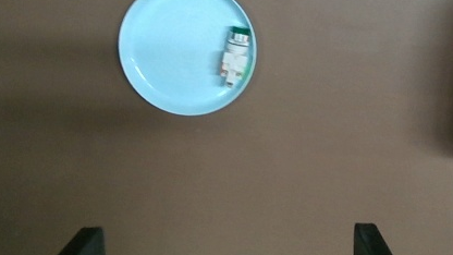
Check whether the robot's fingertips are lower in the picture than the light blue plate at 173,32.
yes
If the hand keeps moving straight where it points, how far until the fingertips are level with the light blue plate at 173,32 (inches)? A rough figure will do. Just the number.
17
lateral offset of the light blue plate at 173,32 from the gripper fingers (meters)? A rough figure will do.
left by 0.11
